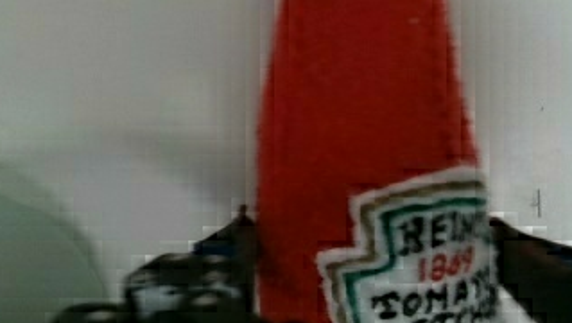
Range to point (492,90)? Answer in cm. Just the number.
18.5
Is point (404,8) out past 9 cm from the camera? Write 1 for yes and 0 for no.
1
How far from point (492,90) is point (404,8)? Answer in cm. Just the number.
4.4
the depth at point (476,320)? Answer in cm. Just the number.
15.9
